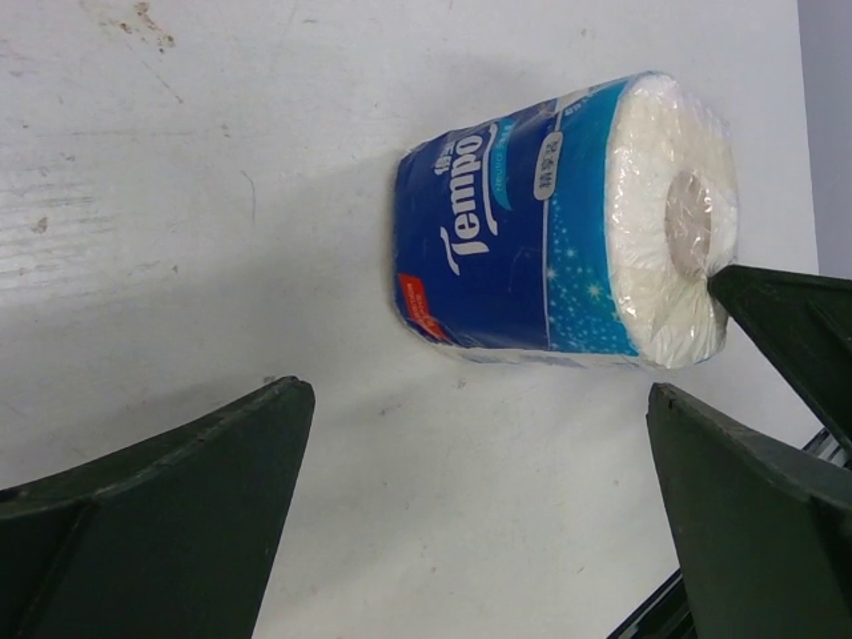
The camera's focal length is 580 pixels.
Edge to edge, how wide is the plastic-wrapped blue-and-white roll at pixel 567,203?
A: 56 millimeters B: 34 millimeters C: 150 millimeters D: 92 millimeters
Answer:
D: 92 millimeters
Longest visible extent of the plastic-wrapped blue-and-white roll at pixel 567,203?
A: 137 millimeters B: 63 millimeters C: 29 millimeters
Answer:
A: 137 millimeters
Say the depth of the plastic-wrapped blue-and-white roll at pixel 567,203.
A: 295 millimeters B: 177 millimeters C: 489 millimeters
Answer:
B: 177 millimeters
